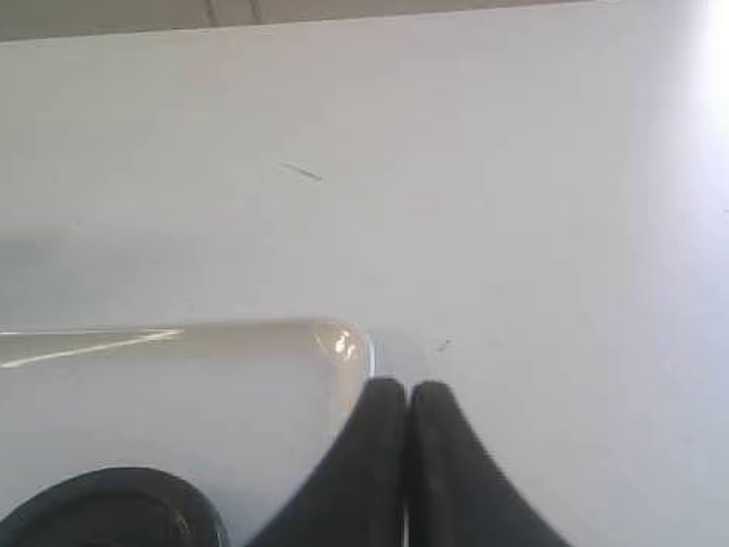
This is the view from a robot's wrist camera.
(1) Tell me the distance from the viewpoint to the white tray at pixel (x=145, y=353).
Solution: 0.383 metres
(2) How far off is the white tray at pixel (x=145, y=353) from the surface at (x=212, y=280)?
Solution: 0.059 metres
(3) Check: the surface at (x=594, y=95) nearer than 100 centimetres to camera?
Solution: yes
